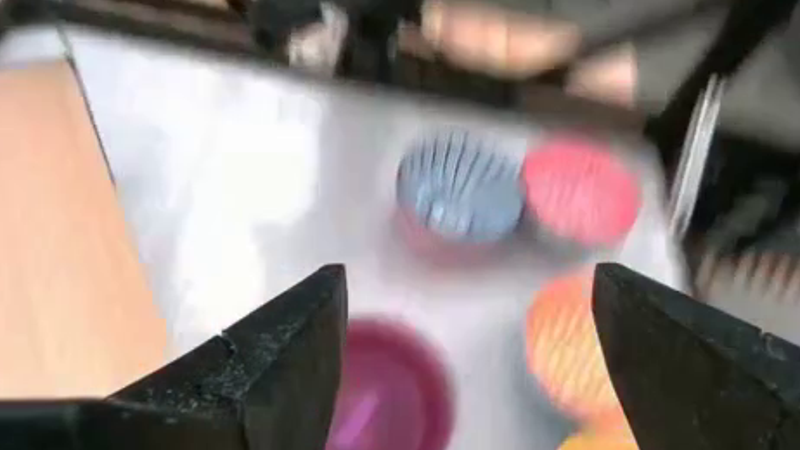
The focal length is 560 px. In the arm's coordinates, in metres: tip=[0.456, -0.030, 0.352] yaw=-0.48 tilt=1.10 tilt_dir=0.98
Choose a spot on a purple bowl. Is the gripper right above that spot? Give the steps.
Purple bowl: pixel (383, 430)
Where the gripper would land: below the picture
Error right in the picture ≈ 0.031 m
Error up in the picture ≈ 0.086 m
Picture right, in the arm's axes = (cos(yaw), sin(yaw)) = (cos(-0.48), sin(-0.48)) = (0.887, -0.462)
Picture up, in the arm's axes = (-sin(yaw), cos(yaw)) = (0.462, 0.887)
Move = error right · picture right + error up · picture up = 0.031 · (0.887, -0.462) + 0.086 · (0.462, 0.887) = (0.067, 0.062) m
Target = tip + move = (0.456, -0.030) + (0.067, 0.062) = (0.523, 0.032) m
Length of the move = √(0.067² + 0.062²) = 0.091 m
Lined up (within 0.02 m)? 0.091 ≥ 0.02, so no
